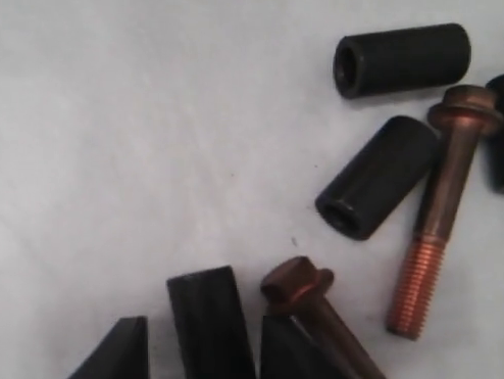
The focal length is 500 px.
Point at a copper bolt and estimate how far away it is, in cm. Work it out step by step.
Position in the image: (466, 116)
Endpoints: (386, 321), (477, 87)
Span in the image = sqrt((477 - 386)^2 + (321 - 87)^2) = 251 px
Physical span ≈ 6.8 cm
Depth = focal length * physical span / span in the image = 500 * 6.8 / 251 = 13.5 cm
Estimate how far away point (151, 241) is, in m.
0.138
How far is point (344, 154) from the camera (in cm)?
14.8
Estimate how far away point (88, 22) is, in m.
0.142
